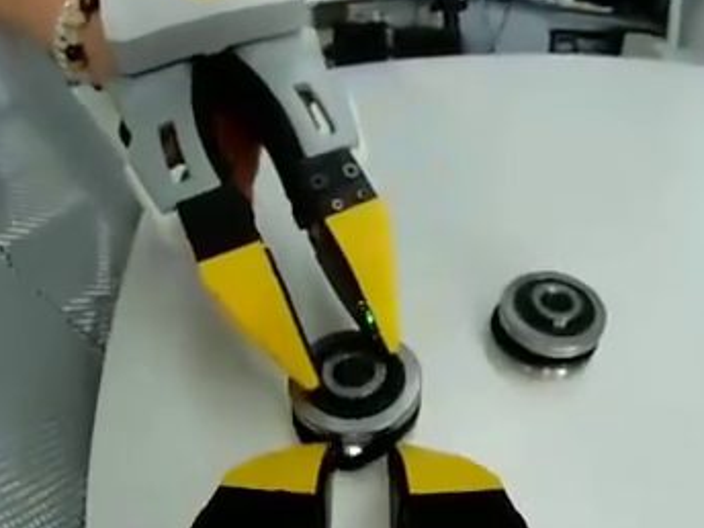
The surface at x=647, y=84 farther than the surface at x=179, y=375 by?
[A] 1193 millimetres
[B] 629 millimetres
[C] 332 millimetres
[D] 175 millimetres
[C] 332 millimetres
If you measured straight from the surface at x=179, y=375 to the surface at x=174, y=150 with a ruler, what would you get?
[A] 22 millimetres
[B] 11 millimetres
[C] 44 millimetres
[D] 87 millimetres
[D] 87 millimetres
What's the as-the-crow-flies distance from the surface at x=576, y=375 to the surface at x=436, y=1?
[A] 815 millimetres
[B] 1668 millimetres
[C] 3414 millimetres
[A] 815 millimetres
Give me the depth of the surface at x=436, y=1.
[A] 414 millimetres
[B] 730 millimetres
[C] 235 millimetres
[B] 730 millimetres
